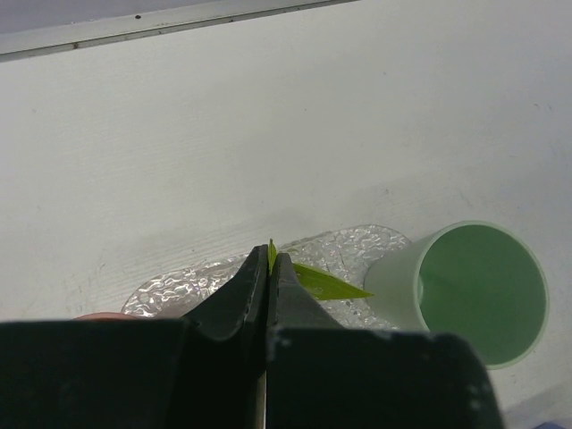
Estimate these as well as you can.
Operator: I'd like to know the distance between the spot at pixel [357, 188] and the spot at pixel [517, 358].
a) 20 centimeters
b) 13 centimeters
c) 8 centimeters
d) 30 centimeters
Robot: a
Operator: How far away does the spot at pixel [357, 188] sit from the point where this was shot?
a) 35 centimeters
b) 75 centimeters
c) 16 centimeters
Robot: a
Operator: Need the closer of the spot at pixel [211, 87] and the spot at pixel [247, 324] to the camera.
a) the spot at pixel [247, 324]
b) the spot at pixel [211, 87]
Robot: a
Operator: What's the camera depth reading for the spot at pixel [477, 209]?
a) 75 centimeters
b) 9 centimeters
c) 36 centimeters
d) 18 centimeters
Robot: c
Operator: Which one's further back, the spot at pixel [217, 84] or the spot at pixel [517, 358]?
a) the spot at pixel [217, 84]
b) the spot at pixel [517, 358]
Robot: a
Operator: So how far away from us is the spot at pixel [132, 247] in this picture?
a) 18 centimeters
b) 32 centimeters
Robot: b
